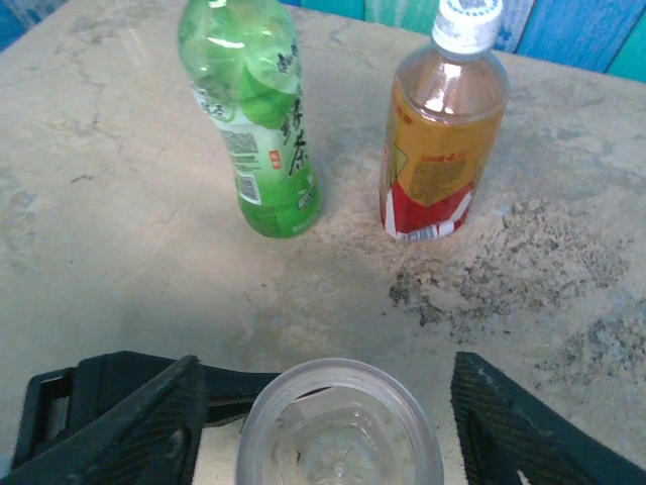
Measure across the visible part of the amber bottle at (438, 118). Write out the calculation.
Actual size ≈ 6.4 cm
Opposite edges: (389, 112), (499, 126)
Apparent size = sqrt((499 - 389)^2 + (126 - 112)^2) = 111 px
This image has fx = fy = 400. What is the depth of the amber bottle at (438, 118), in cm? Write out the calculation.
Distance from the camera = focal length * actual size / apparent size = 400 * 6.4 / 111 = 23.1 cm
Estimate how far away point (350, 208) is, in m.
0.352
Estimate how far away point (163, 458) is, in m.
0.078
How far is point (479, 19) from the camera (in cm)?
18.0
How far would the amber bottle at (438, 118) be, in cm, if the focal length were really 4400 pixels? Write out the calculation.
Distance from the camera = focal length * actual size / apparent size = 4400 * 6.4 / 111 = 253.7 cm
